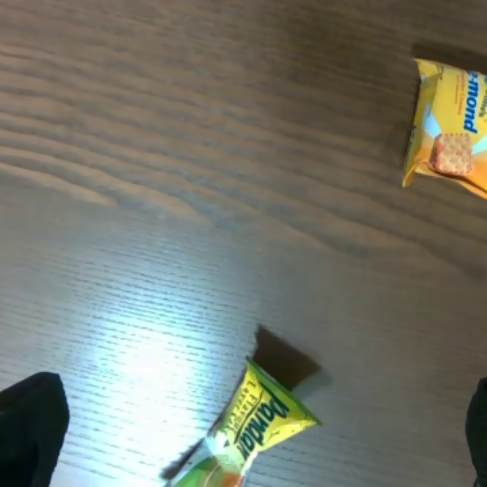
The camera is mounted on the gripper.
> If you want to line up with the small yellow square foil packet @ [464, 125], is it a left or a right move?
Right
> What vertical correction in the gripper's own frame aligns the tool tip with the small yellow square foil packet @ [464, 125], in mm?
26 millimetres up
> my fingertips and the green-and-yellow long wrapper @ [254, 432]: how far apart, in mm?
Approx. 170 millimetres
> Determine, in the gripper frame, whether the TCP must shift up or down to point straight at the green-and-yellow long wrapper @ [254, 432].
Down
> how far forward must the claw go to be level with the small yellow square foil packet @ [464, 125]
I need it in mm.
Approx. 169 millimetres
